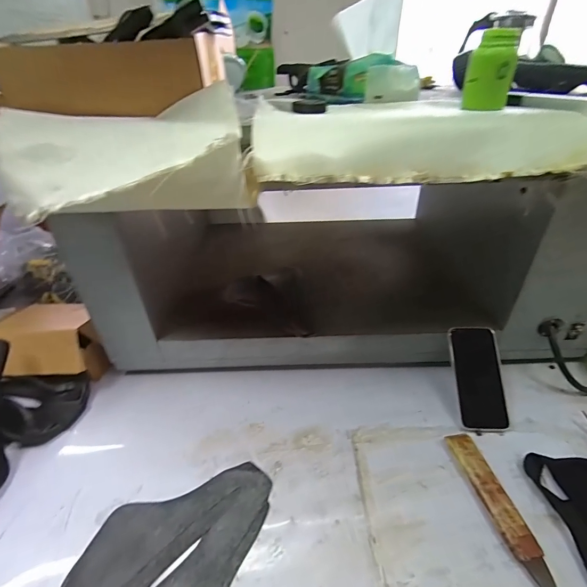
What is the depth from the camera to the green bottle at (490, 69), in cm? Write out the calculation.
Opposite edges: (498, 27), (483, 111)
Actual size across the view: about 10.1 cm
Size in the image = sqrt((498 - 483)^2 + (111 - 27)^2) = 85 px
Focal length: about 340 px
Depth = focal length * actual size / size in the image = 340 * 10.1 / 85 = 40.4 cm
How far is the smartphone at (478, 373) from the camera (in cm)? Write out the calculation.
Opposite edges: (470, 327), (487, 431)
Actual size across the view: about 17.4 cm
Size in the image = sqrt((487 - 470)^2 + (431 - 327)^2) = 105 px
Depth = focal length * actual size / size in the image = 340 * 17.4 / 105 = 56.3 cm
